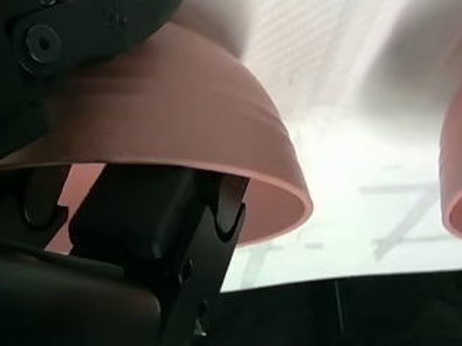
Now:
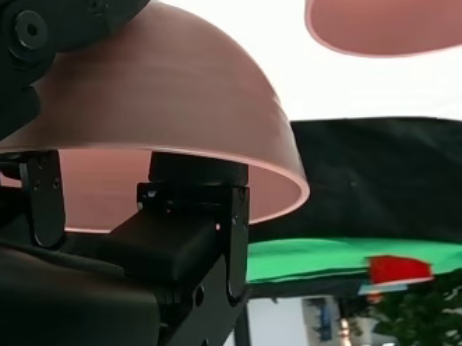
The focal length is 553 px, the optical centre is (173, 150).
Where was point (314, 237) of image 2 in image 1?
out of view
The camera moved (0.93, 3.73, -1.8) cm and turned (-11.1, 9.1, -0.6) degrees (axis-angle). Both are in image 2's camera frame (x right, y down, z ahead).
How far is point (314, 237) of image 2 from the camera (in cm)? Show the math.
Match in image 1: out of view, so can't triangulate
Depth by eye ≈ 75.2 cm
